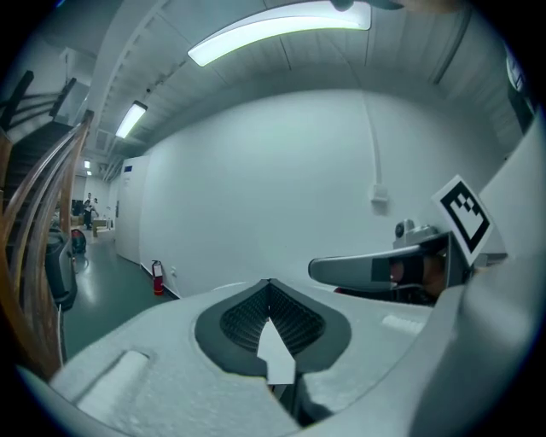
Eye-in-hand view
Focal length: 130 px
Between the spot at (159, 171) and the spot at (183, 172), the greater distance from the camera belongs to the spot at (159, 171).
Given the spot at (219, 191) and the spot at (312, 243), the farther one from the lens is the spot at (219, 191).
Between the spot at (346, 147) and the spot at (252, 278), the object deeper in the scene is the spot at (252, 278).
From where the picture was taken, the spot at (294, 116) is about 81 centimetres away.
